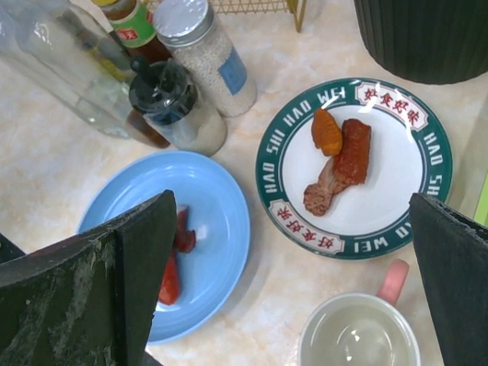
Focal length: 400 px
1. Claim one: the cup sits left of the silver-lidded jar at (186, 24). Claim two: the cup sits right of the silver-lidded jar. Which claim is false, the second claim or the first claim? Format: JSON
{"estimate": "the first claim"}
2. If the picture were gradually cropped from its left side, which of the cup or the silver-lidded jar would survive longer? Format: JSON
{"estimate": "the cup"}
